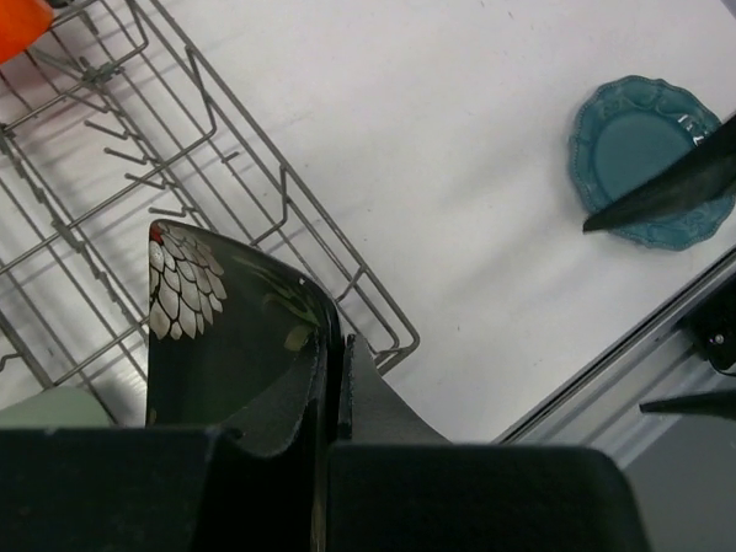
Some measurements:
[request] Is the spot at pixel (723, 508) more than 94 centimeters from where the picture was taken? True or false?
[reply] False.
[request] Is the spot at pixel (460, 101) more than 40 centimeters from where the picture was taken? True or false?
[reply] True.
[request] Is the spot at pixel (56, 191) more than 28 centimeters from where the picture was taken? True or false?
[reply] True.
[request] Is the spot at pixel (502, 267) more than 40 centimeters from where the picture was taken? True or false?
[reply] True.
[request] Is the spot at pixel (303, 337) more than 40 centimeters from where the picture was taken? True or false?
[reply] False.
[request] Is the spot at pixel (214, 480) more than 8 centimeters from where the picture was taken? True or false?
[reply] False.
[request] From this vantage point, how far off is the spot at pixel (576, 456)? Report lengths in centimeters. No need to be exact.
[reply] 3
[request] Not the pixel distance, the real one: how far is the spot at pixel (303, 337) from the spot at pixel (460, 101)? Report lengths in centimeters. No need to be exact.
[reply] 46
